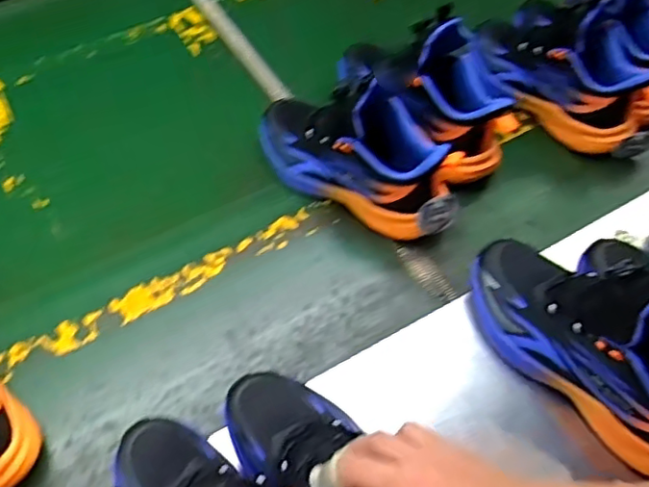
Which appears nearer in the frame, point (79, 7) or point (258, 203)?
point (258, 203)

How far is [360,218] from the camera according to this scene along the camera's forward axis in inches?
27.15

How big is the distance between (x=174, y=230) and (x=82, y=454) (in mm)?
267

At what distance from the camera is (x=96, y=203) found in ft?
2.33

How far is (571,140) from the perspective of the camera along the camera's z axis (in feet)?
2.49

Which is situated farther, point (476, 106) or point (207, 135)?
point (207, 135)

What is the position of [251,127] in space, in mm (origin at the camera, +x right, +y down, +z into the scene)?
(-95, -150, 782)

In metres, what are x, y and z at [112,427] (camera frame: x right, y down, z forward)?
(-0.195, 0.169, 0.550)

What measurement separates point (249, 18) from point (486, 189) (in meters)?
0.46

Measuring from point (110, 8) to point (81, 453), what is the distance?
72.4cm

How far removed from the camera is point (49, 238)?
26.69 inches

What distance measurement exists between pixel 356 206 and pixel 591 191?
1.002 feet

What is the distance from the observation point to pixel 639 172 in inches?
30.36

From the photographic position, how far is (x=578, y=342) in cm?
50.7

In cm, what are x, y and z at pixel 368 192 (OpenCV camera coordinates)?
(4.7, -5.4, 65.1)

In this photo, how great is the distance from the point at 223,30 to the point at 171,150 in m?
0.24

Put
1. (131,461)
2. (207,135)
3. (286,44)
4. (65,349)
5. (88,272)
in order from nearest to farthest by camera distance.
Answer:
(131,461)
(65,349)
(88,272)
(207,135)
(286,44)

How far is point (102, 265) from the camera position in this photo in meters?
0.67

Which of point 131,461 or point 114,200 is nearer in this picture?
point 131,461

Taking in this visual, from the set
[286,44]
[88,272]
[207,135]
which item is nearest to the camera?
[88,272]

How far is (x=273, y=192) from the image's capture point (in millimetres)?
722

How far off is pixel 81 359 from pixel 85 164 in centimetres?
26.8

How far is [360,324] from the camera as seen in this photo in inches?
24.27
